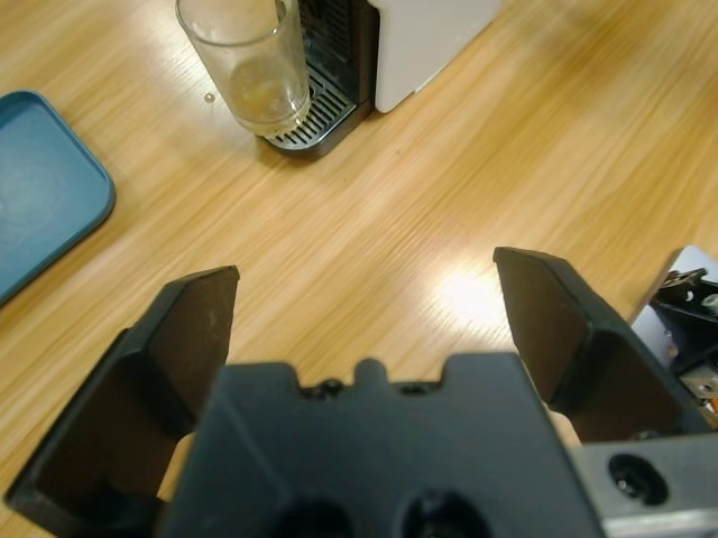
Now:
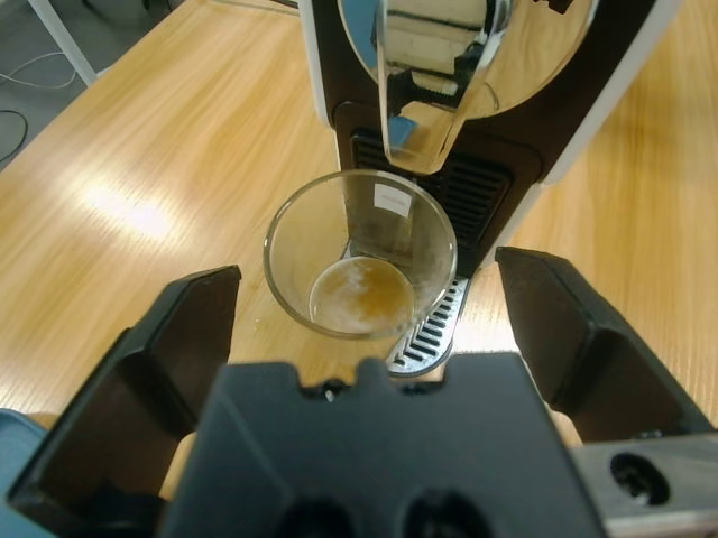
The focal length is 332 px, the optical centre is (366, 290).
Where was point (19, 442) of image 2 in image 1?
[37, 119]
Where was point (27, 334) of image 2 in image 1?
[61, 59]
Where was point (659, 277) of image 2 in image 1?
[512, 170]
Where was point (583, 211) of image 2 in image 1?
[487, 105]
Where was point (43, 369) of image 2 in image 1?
[64, 82]
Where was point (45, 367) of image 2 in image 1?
[66, 81]
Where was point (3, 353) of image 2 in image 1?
[44, 66]
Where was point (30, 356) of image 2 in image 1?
[59, 73]
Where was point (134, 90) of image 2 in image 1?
out of view
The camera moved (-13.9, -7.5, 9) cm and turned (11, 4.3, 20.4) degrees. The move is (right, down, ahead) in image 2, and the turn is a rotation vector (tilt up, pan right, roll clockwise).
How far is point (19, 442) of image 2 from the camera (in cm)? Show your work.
Same point in image 1: (37, 119)
Lens distortion: too large to triangulate
Estimated depth ≈ 19.2 cm
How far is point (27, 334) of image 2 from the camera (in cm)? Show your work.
Same point in image 1: (61, 59)
Lens distortion: too large to triangulate
Estimated depth ≈ 22.1 cm
